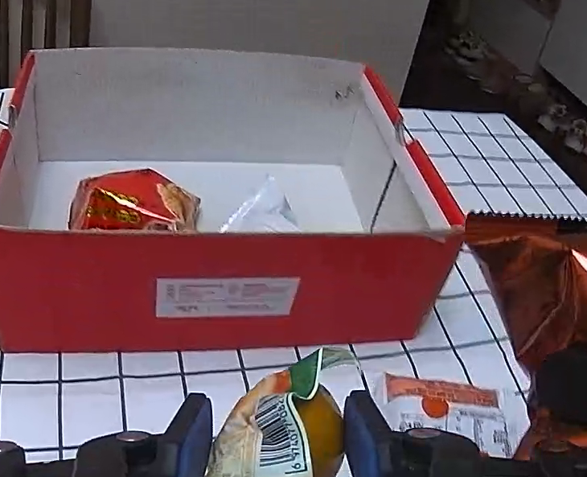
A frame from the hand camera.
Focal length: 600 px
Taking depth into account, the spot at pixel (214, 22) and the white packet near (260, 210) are 91.3 cm apart.
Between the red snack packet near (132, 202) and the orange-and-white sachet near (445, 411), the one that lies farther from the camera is the red snack packet.
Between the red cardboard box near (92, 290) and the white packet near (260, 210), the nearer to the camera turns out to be the red cardboard box.
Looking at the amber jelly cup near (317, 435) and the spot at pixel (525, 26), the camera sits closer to the amber jelly cup near (317, 435).
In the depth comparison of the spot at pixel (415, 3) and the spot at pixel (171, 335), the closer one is the spot at pixel (171, 335).
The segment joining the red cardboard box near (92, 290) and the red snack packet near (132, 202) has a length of 9.2 cm.
